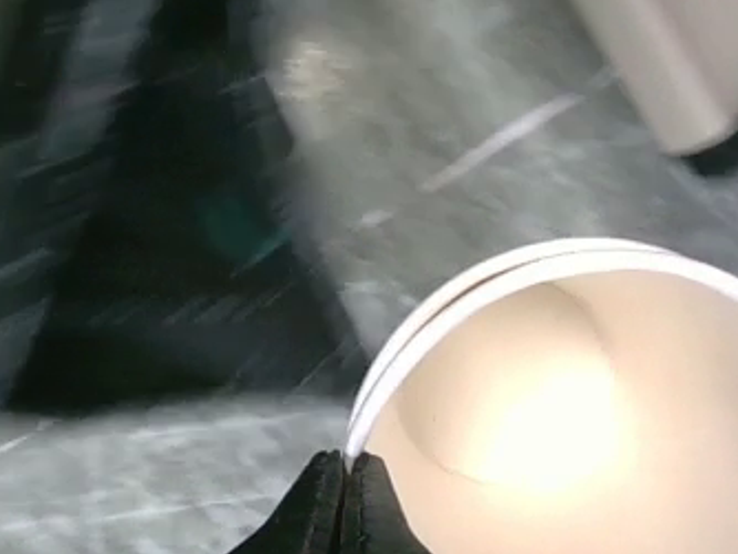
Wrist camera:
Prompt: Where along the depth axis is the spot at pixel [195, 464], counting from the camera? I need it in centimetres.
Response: The depth is 31.4 centimetres.

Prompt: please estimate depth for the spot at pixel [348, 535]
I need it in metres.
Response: It's 0.103 metres away.

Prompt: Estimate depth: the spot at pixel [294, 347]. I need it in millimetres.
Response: 160 millimetres or so.

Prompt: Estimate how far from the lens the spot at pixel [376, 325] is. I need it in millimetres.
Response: Looks like 313 millimetres.

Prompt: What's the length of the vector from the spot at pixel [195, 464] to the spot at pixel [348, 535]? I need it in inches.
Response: It's about 8.8 inches.

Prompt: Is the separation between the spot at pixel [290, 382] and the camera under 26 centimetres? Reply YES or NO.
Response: YES

